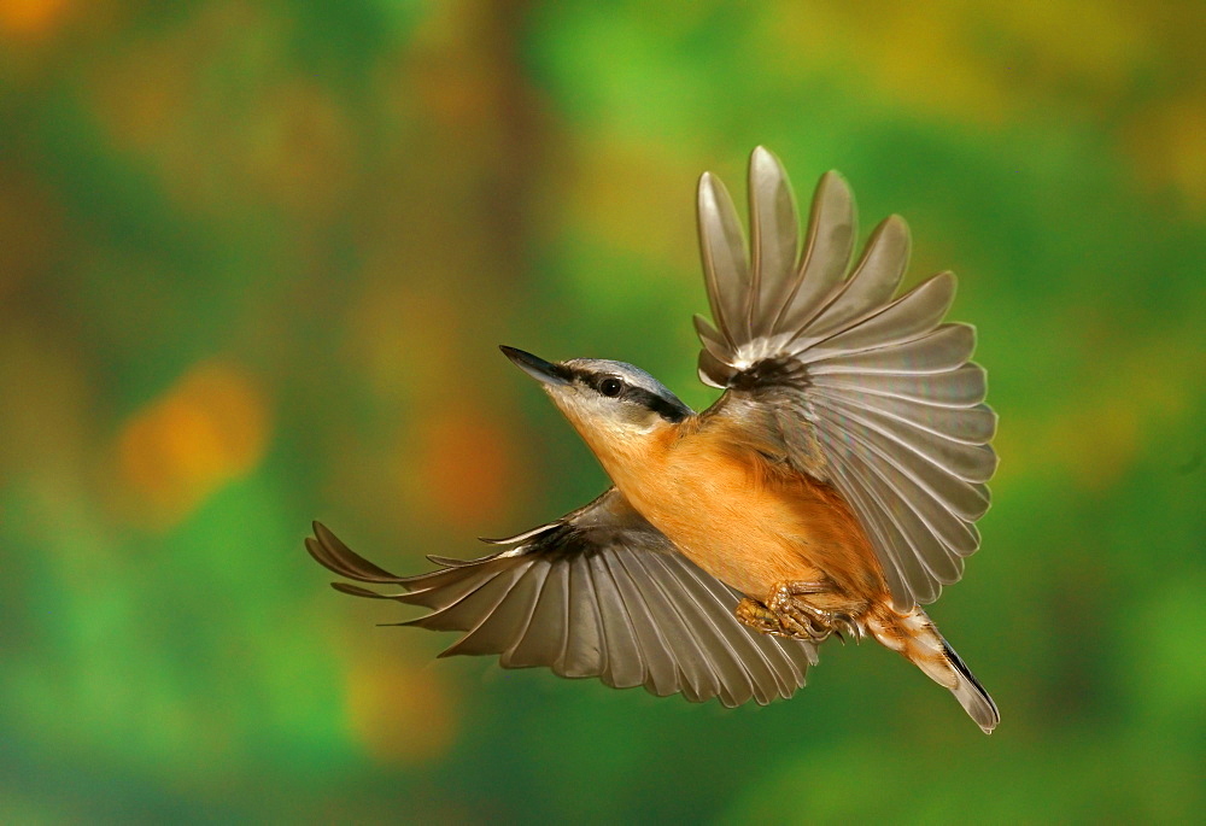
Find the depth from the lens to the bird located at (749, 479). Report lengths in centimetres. 39 centimetres
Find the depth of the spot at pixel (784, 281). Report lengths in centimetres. 35 centimetres
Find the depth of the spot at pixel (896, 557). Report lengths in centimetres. 38 centimetres
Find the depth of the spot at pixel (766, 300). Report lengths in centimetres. 36 centimetres
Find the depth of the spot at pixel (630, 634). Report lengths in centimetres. 47 centimetres
